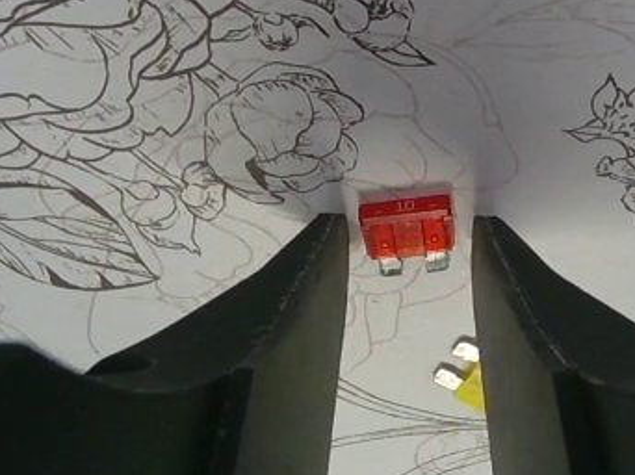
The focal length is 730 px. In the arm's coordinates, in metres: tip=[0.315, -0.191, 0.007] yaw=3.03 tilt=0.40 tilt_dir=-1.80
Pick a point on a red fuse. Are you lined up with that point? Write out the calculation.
Red fuse: pixel (411, 227)
Spot straight below the gripper: (384, 228)
Gap right in the picture ≈ 0.005 m
Gap up in the picture ≈ 0.000 m
Picture right, in the arm's axes = (cos(yaw), sin(yaw)) = (cos(3.03), sin(3.03)) = (-0.994, 0.111)
Picture up, in the arm's axes = (-sin(yaw), cos(yaw)) = (-0.111, -0.994)
Move = gap right × picture right + gap up × picture up = 0.005 × (-0.994, 0.111) + 0.000 × (-0.111, -0.994) = (-0.005, 0.001) m
Goal = tip + move = (0.315, -0.191) + (-0.005, 0.001) = (0.310, -0.190) m
Length of the move = √((-0.005)² + 0.001²) = 0.005 m
Lined up (within 0.02 m)? 0.005 < 0.02, so yes
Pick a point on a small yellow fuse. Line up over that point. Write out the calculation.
Small yellow fuse: pixel (461, 379)
Spot straight below the gripper: (384, 228)
Gap right in the picture ≈ 0.017 m
Gap up in the picture ≈ -0.046 m
Picture right, in the arm's axes = (cos(yaw), sin(yaw)) = (cos(3.03), sin(3.03)) = (-0.994, 0.111)
Picture up, in the arm's axes = (-sin(yaw), cos(yaw)) = (-0.111, -0.994)
Move = gap right × picture right + gap up × picture up = 0.017 × (-0.994, 0.111) + (-0.046) × (-0.111, -0.994) = (-0.012, 0.048) m
Goal = tip + move = (0.315, -0.191) + (-0.012, 0.048) = (0.303, -0.143) m
Length of the move = √((-0.012)² + 0.048²) = 0.049 m
Lined up before moving (within 0.02 m)? 0.049 ≥ 0.02, so no
